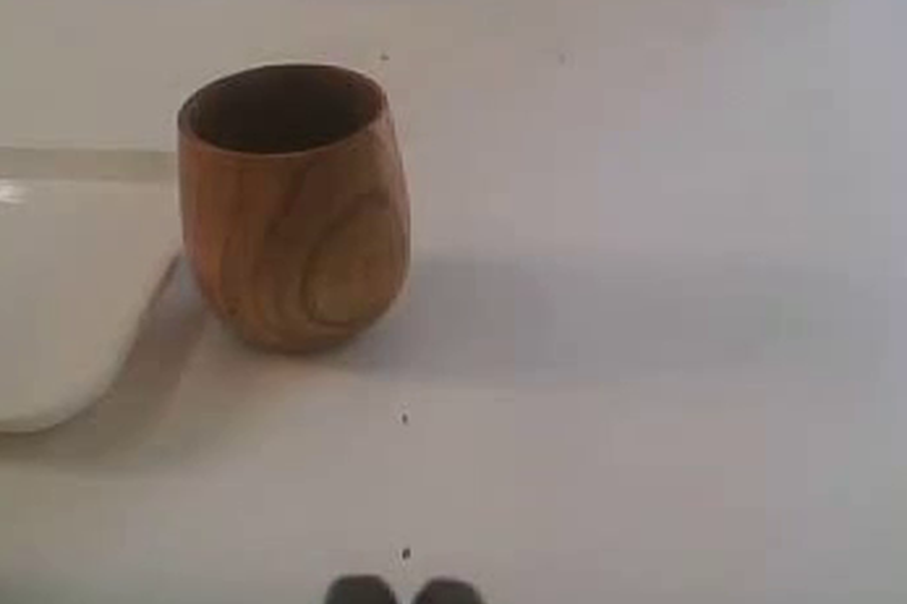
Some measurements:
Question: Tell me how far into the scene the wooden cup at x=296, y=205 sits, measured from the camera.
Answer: Roughly 38.9 cm from the viewpoint.

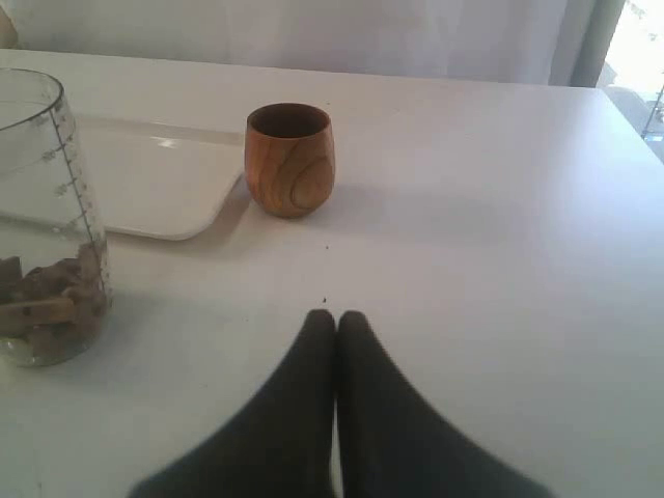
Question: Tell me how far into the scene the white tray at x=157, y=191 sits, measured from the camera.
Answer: Roughly 45.2 cm from the viewpoint.

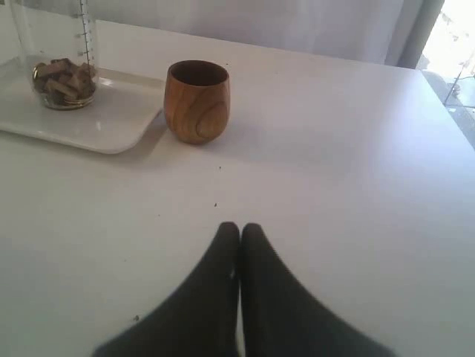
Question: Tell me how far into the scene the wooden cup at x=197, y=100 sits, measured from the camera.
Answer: Roughly 37.5 cm from the viewpoint.

